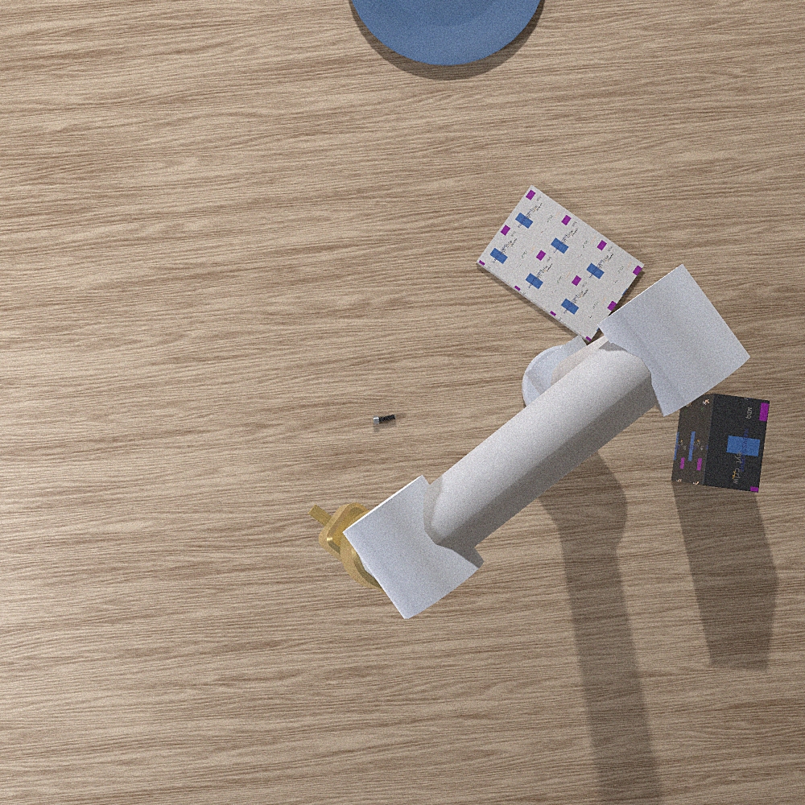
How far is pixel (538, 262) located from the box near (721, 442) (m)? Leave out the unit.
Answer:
0.34
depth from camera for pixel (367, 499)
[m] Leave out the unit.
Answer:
1.64
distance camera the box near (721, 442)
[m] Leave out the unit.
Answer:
1.46
